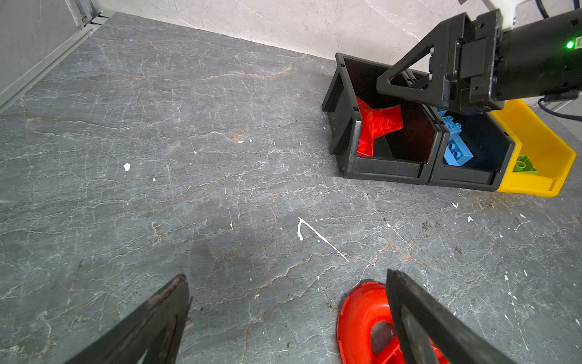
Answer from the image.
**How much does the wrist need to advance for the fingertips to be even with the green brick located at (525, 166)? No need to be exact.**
0.23 m.

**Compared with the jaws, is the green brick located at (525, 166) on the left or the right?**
Right.

